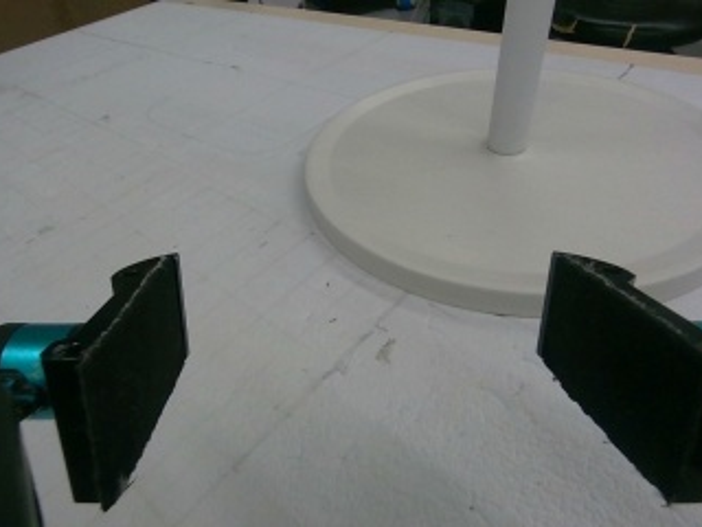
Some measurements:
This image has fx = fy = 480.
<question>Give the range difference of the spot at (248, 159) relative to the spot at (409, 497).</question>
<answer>5.9 in</answer>
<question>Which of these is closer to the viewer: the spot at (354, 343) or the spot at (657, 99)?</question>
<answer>the spot at (354, 343)</answer>
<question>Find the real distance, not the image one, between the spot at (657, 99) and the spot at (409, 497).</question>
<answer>10.0 in</answer>
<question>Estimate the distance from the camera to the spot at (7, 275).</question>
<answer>8.5 in</answer>
